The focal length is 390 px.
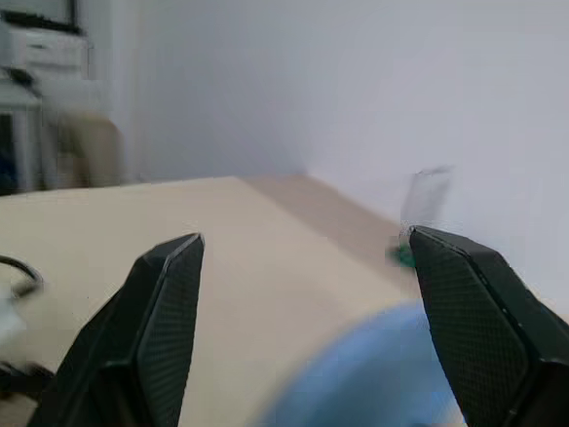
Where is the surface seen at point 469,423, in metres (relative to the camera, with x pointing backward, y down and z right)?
(-0.073, 0.040, 0.035)

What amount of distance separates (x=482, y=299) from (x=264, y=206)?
69.1 centimetres

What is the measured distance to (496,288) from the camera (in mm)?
68

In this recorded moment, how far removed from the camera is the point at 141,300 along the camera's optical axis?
64 mm

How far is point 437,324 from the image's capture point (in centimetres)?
8.5

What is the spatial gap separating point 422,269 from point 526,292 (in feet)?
0.099

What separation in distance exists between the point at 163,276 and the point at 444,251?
58 mm

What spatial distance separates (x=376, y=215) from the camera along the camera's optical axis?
0.785 meters

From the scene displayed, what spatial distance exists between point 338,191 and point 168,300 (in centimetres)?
81.8

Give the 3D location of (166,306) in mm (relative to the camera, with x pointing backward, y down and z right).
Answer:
(-68, 17, -21)

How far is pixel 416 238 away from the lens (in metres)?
0.101

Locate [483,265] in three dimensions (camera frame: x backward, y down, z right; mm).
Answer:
(-73, 10, 37)

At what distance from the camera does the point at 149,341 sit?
0.199ft

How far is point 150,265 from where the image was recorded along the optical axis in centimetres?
7.2

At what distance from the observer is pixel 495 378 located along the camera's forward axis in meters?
0.065

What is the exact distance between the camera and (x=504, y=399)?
6.3 centimetres
